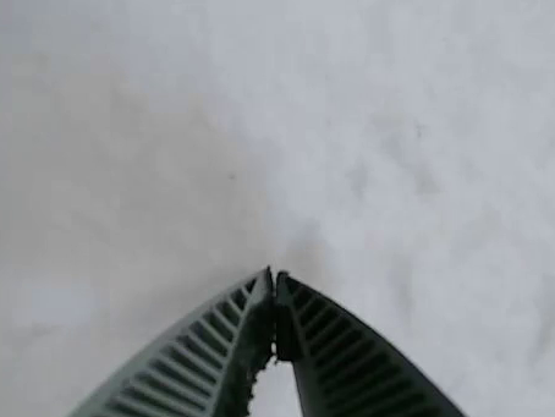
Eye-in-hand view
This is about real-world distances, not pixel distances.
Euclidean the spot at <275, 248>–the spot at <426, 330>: 4.0 cm.
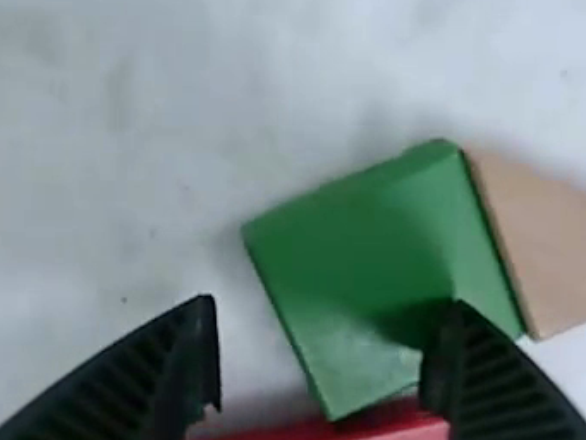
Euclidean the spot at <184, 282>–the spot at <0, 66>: 4.3 cm.
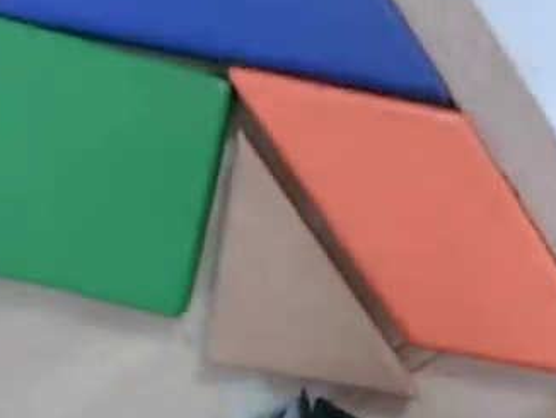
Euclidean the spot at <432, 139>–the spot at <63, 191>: 5.3 cm.
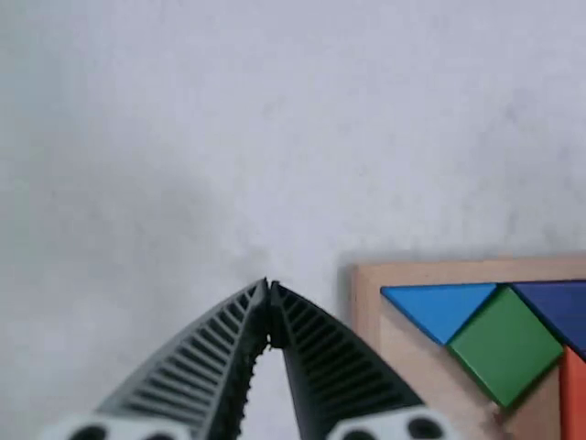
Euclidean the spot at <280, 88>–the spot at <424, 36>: 6.3 cm.
